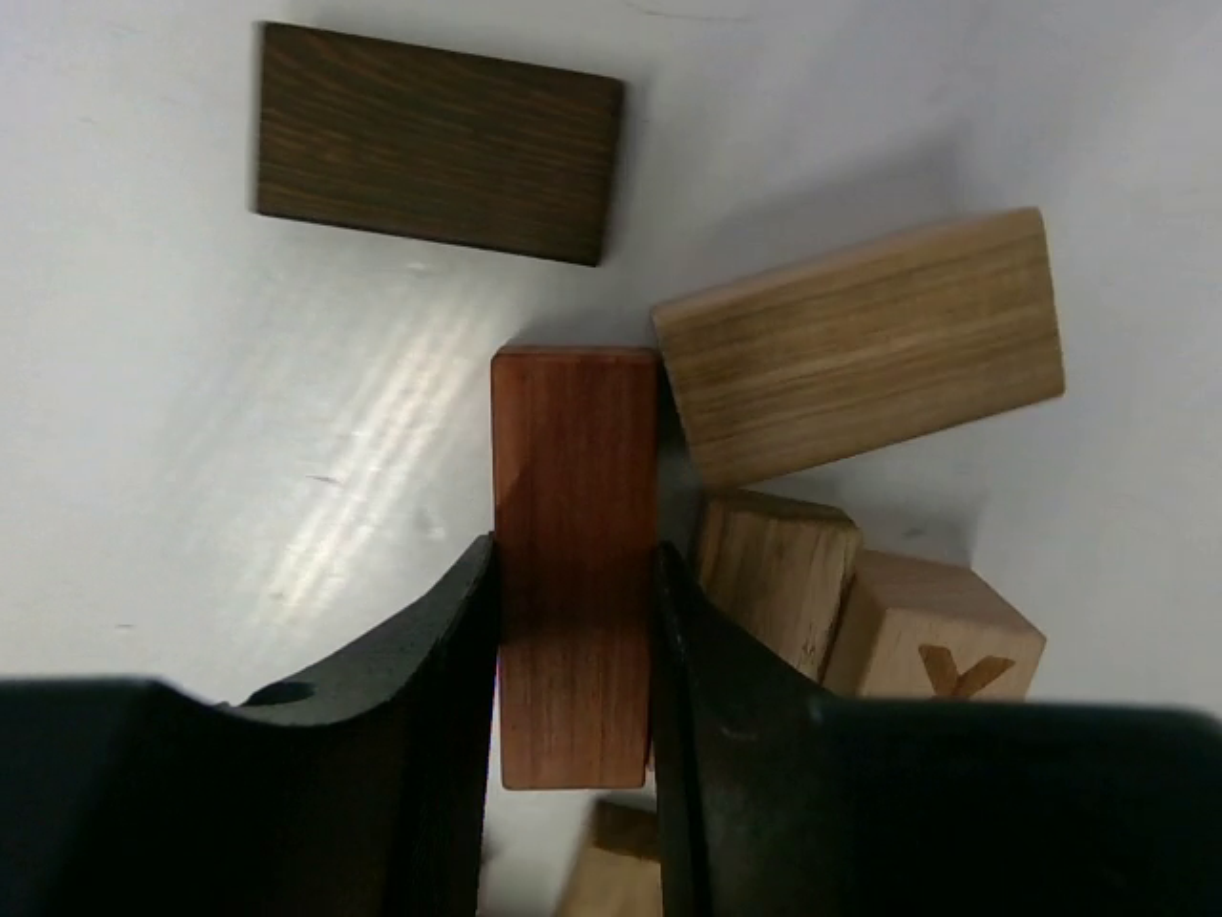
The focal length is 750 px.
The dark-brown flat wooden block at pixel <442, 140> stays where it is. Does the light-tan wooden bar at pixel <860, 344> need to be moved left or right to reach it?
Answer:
Left
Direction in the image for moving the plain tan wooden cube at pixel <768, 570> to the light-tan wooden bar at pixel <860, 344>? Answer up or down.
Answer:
Up
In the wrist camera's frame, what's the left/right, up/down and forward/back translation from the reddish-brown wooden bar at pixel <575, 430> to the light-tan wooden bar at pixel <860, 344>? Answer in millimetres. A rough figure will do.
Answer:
44 mm to the right, 12 mm up and 17 mm back
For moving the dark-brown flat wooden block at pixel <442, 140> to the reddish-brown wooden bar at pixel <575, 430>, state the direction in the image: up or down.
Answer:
Down
